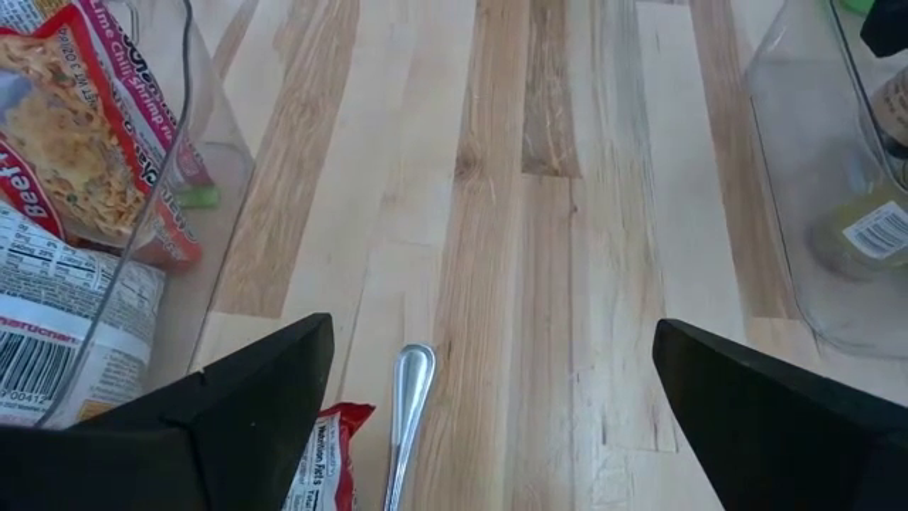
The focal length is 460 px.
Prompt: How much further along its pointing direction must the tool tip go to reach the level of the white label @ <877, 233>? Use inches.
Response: 5.3

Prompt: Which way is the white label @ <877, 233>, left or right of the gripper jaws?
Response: right

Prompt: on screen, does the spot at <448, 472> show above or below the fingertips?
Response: below

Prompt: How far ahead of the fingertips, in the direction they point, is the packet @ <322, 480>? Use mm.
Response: 42

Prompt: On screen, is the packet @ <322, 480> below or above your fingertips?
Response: below

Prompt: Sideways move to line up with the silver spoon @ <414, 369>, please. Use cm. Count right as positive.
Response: -3.2

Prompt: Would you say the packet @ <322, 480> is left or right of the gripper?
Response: left

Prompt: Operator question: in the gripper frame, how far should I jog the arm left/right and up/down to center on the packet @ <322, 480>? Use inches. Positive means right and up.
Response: (-2.5, -3.5)

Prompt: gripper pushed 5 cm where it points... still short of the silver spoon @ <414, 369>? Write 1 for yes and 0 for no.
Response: 1

